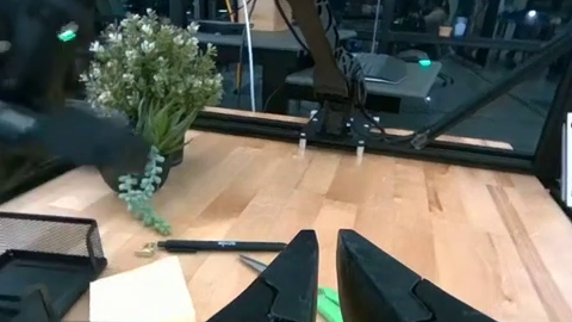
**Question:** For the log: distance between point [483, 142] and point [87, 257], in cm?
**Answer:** 67.6

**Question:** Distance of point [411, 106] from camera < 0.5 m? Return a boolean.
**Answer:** False

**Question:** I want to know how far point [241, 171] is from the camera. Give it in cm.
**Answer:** 61.0

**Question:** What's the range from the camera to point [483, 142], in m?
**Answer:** 0.722

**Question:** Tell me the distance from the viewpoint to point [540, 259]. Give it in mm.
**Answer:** 425

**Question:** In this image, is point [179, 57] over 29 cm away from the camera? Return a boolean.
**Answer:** True

